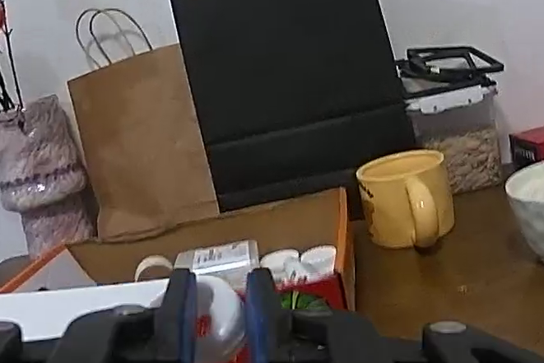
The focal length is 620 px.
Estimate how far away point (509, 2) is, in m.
0.737
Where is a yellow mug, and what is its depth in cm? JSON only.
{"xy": [405, 189], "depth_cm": 57.9}
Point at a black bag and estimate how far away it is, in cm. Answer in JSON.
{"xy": [295, 85], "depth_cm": 72.8}
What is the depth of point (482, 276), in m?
0.478
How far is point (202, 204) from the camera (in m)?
0.815
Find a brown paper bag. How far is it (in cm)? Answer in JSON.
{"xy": [144, 155], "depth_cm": 84.9}
